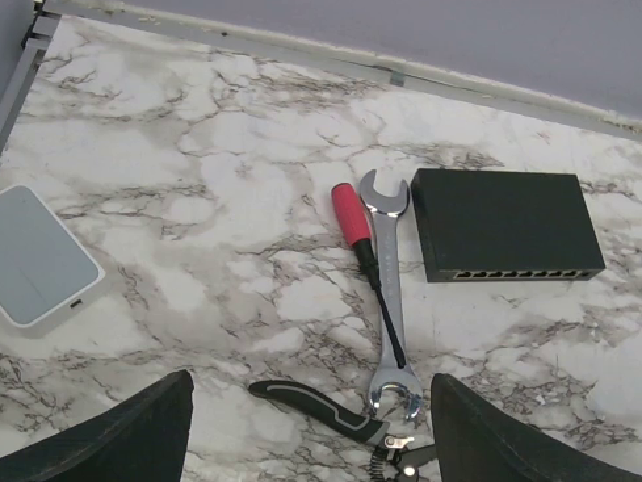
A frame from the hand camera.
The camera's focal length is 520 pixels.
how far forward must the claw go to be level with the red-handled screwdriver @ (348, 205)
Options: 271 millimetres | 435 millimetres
271 millimetres
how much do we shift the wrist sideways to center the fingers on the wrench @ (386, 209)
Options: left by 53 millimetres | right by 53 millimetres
right by 53 millimetres
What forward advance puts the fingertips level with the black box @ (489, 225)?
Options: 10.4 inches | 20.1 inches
10.4 inches
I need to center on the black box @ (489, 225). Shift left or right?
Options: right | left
right
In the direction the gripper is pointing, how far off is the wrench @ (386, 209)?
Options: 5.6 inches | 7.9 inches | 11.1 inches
11.1 inches
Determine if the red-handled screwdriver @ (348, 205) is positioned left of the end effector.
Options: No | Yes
No
